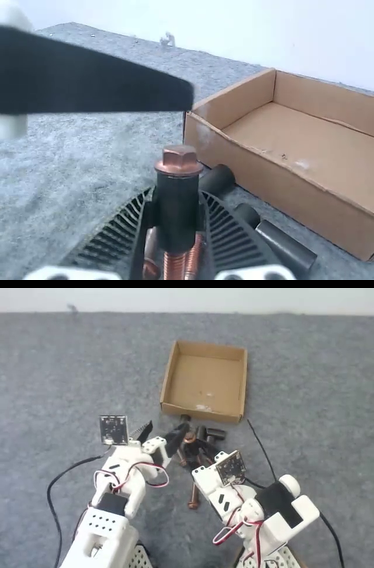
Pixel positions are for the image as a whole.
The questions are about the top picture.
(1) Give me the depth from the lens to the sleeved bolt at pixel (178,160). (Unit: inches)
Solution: 4.5
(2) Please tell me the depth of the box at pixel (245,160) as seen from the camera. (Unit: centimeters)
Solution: 19.5
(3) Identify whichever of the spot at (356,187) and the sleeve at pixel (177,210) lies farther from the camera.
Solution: spot at (356,187)
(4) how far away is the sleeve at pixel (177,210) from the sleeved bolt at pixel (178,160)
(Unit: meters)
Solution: 0.022
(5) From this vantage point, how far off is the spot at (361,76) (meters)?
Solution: 0.384
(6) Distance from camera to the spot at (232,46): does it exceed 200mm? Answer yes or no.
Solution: Yes
